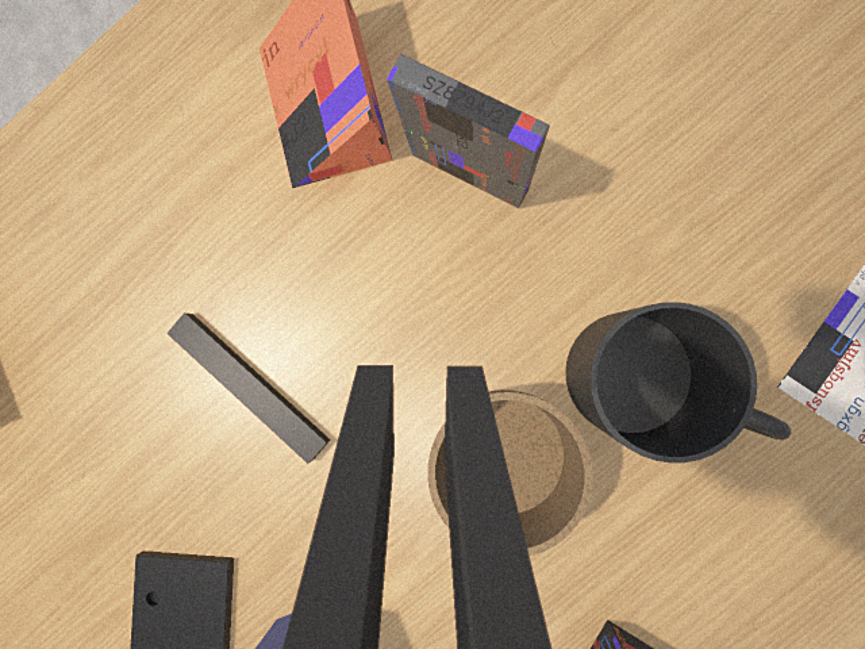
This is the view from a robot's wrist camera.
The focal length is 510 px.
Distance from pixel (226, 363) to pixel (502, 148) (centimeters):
23.0 centimeters
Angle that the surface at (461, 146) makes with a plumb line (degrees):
0 degrees
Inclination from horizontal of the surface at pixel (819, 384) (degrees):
0 degrees
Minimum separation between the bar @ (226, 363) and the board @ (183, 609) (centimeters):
8.8 centimeters
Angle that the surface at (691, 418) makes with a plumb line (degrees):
0 degrees
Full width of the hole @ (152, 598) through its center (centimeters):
1.0 centimeters
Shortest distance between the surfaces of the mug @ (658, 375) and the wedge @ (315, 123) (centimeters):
17.6 centimeters
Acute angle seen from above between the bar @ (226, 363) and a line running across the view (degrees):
41 degrees
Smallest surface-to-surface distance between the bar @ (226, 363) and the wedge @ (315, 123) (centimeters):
11.4 centimeters
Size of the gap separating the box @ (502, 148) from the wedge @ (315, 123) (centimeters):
1.5 centimeters
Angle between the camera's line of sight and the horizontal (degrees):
84 degrees
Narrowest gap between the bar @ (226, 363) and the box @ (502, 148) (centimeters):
18.6 centimeters
